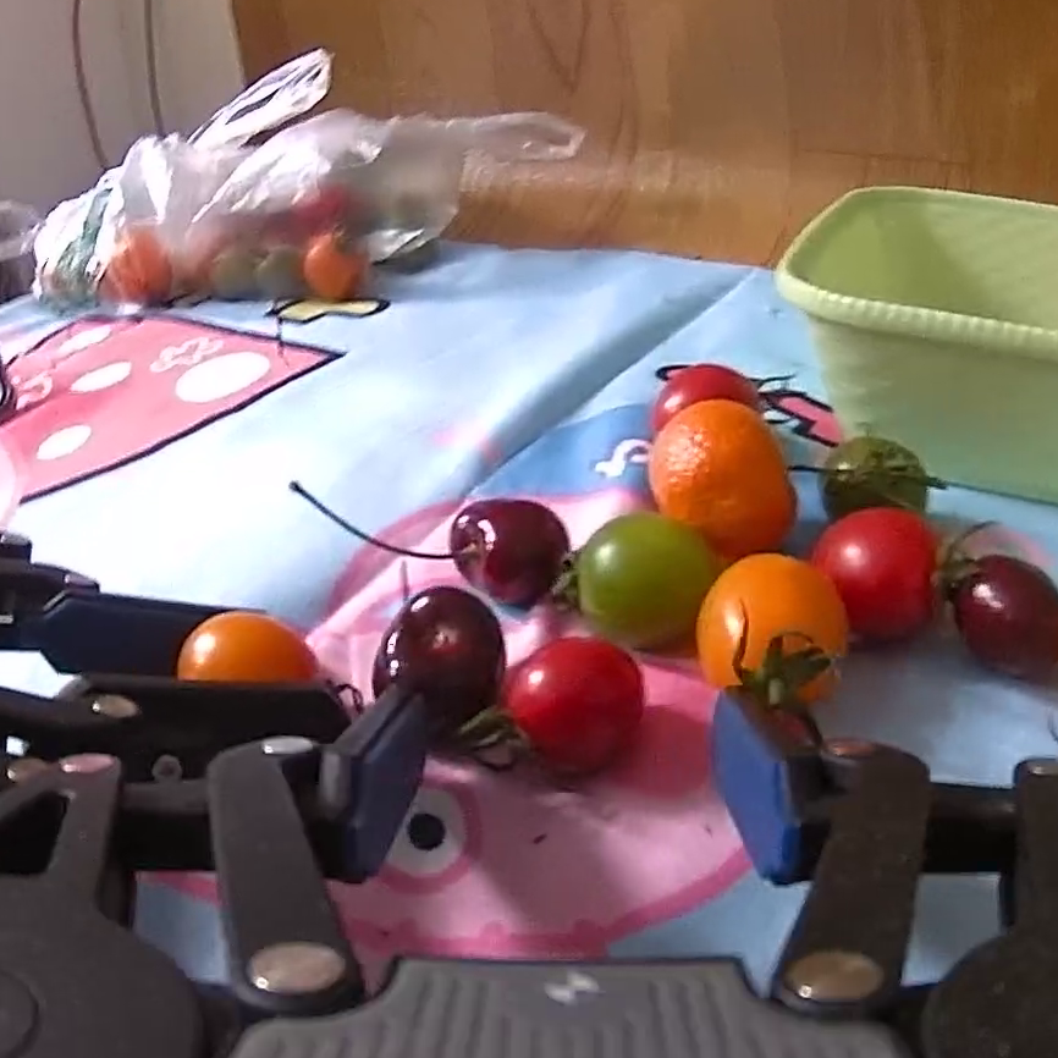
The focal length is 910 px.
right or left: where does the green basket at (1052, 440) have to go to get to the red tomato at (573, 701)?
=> left
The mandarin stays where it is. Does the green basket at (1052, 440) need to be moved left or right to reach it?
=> left
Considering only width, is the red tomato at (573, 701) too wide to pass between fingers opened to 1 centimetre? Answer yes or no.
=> Yes
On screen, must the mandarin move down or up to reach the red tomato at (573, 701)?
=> down
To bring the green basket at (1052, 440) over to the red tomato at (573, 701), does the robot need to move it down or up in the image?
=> down
